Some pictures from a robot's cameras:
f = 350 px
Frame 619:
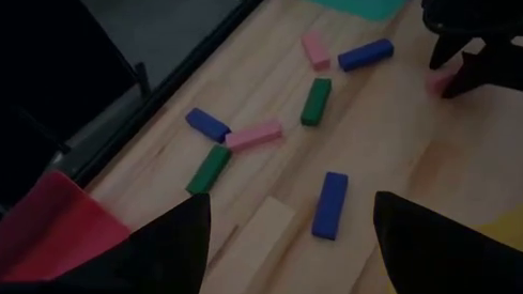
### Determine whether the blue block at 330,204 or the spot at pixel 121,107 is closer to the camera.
the blue block at 330,204

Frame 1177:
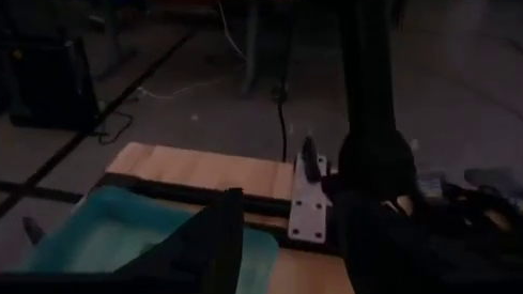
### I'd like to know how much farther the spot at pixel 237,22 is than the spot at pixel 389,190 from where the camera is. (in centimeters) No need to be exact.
~257 centimeters

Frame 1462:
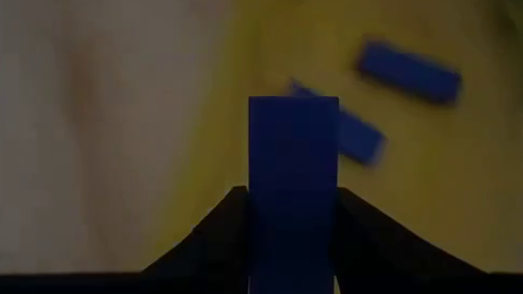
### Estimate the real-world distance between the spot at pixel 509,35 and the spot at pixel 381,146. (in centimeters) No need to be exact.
~15 centimeters

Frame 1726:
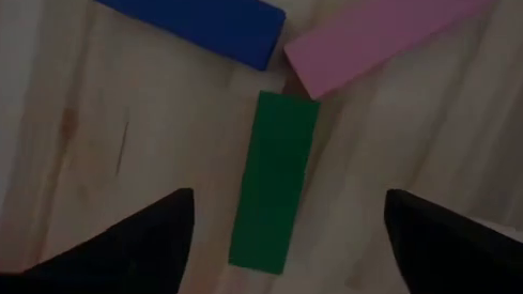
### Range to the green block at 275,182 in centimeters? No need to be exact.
~14 centimeters

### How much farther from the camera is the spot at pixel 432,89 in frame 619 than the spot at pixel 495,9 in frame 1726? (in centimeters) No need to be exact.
32 centimeters

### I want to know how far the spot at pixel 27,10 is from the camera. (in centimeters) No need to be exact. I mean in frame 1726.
~15 centimeters

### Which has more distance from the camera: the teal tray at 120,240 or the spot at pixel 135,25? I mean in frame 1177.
the spot at pixel 135,25

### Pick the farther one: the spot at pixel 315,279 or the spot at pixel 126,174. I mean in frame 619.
the spot at pixel 126,174

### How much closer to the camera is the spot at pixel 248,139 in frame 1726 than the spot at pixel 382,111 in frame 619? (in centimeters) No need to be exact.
31 centimeters

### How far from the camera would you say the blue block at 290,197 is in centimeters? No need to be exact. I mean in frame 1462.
~9 centimeters

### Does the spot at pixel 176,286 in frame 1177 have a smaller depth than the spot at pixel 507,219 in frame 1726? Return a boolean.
true

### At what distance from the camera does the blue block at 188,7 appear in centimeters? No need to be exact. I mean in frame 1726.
~13 centimeters

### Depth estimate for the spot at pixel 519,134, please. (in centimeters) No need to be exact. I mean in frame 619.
~39 centimeters

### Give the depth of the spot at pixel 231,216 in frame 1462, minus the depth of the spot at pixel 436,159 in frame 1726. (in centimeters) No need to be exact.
-6 centimeters

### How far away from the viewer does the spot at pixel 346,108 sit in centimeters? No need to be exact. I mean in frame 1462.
~26 centimeters

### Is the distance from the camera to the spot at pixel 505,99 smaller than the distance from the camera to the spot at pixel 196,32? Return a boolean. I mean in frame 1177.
true

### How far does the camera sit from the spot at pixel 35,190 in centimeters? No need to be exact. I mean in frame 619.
~44 centimeters

